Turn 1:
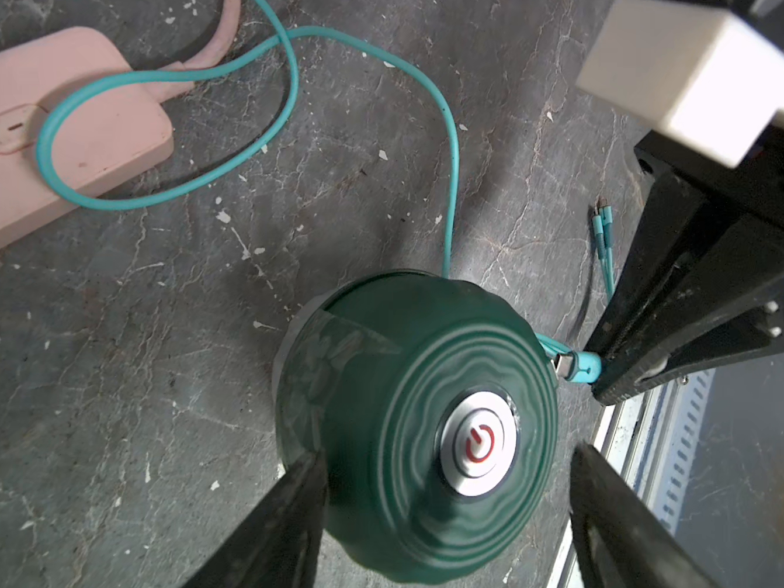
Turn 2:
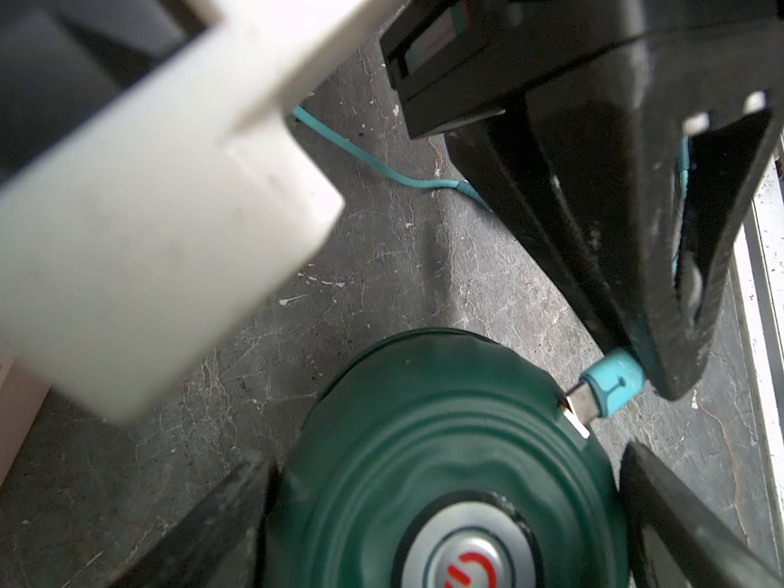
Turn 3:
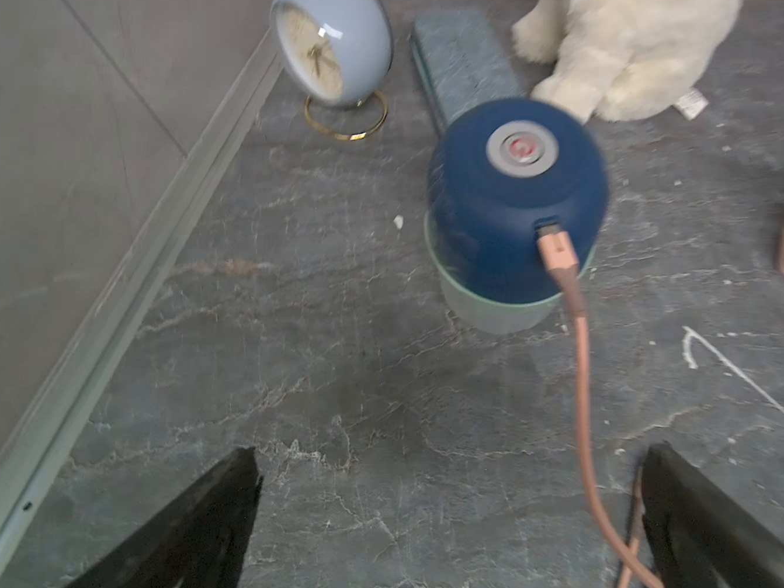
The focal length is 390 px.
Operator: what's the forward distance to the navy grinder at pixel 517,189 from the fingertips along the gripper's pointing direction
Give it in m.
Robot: 0.088
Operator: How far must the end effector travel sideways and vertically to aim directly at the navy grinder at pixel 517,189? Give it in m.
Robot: right: 0.028, then up: 0.038
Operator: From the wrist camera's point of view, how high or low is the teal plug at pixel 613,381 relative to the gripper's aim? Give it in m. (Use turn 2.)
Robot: up: 0.022
